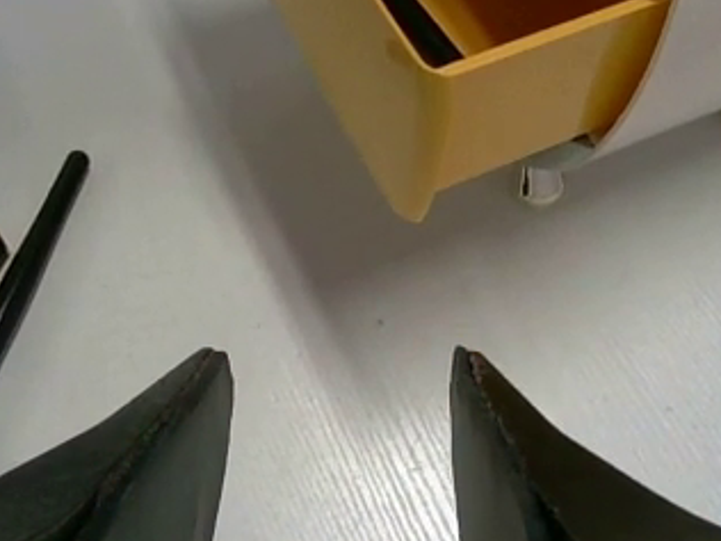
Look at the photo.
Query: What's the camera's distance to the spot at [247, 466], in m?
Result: 0.366 m.
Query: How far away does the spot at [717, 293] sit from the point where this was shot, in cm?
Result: 41.0 cm.
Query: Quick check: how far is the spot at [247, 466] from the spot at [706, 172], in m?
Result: 0.264 m.
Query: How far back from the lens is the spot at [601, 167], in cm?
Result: 43.9 cm.
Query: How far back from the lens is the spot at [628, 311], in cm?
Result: 40.4 cm.
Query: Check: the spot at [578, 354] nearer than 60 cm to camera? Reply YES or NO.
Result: YES.
